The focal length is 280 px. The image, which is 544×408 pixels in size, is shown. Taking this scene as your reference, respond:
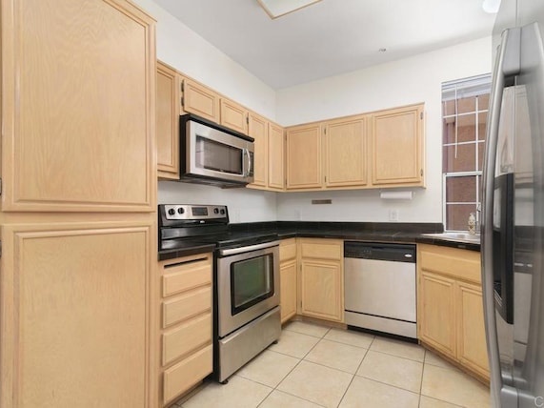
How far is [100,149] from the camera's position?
126cm

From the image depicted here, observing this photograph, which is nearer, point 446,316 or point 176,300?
point 176,300

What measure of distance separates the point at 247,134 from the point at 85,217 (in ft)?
5.96

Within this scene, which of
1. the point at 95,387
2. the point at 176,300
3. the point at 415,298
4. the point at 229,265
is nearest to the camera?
the point at 95,387

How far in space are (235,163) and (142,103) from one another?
111cm

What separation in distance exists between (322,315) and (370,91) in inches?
98.0

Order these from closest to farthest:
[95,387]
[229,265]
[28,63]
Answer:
[28,63], [95,387], [229,265]

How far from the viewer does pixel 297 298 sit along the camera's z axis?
9.54 ft

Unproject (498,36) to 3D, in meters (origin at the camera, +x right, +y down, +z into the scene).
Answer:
(0.58, -0.43, 0.70)

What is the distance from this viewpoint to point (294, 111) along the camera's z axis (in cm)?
365

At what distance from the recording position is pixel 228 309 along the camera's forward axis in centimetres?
196

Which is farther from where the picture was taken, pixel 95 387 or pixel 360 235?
pixel 360 235

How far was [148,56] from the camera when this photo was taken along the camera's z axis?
146 cm

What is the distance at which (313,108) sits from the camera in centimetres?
350

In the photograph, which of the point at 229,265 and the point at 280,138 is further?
the point at 280,138

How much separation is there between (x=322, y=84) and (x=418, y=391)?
10.4 feet

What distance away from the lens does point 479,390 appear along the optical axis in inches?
71.0

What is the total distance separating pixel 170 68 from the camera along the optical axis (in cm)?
198

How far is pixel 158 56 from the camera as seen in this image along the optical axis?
7.35 ft

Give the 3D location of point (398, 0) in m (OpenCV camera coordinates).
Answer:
(0.97, -1.55, 2.12)

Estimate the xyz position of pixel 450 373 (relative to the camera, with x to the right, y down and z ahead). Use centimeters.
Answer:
(129, 123, 200)

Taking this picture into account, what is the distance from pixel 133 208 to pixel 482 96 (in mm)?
3222

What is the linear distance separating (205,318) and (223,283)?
244 millimetres
